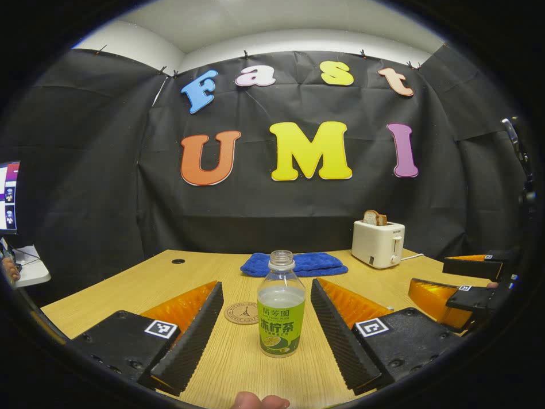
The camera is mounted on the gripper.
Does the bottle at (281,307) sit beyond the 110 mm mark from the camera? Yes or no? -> Yes
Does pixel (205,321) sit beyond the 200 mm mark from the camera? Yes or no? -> No
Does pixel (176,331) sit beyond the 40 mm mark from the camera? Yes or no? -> Yes
